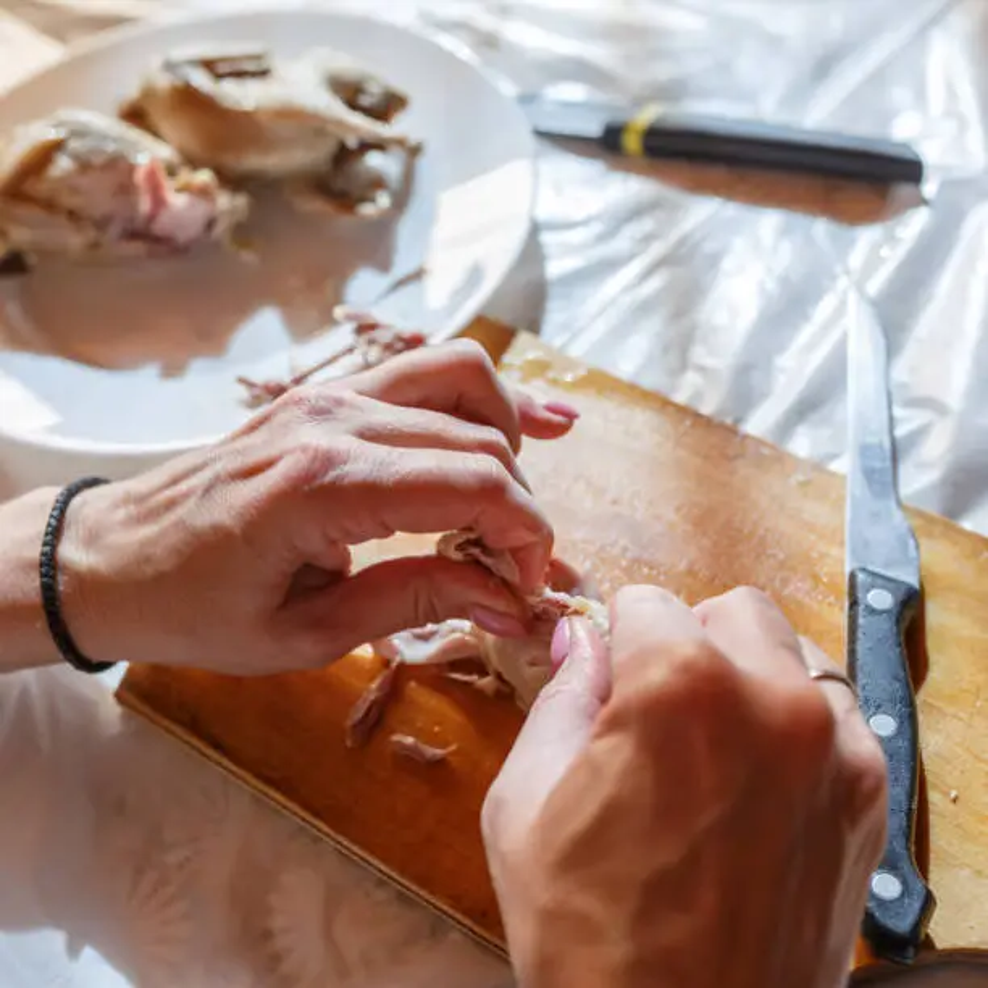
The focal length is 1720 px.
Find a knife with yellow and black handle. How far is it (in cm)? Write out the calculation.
Position in the image: (724, 139)
Edges: (527, 113), (921, 168)
Size in the image = sqrt((921 - 527)**2 + (168 - 113)**2) = 398 px
True size ~ 17.0 cm
Depth = focal length * true size / size in the image = 1720 * 17.0 / 398 = 73.5 cm
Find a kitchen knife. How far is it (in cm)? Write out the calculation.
Position in the image: (885, 633)
Edges: (856, 294), (904, 958)
Size in the image = sqrt((904 - 856)**2 + (958 - 294)**2) = 666 px
True size ~ 19.9 cm
Depth = focal length * true size / size in the image = 1720 * 19.9 / 666 = 51.4 cm
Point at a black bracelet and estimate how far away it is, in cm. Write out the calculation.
Position in the image: (54, 578)
Edges: (60, 491), (71, 665)
Size in the image = sqrt((71 - 60)**2 + (665 - 491)**2) = 174 px
True size ~ 5.2 cm
Depth = focal length * true size / size in the image = 1720 * 5.2 / 174 = 51.4 cm
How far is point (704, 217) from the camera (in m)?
0.720
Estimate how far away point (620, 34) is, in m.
0.822
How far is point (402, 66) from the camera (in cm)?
76.6
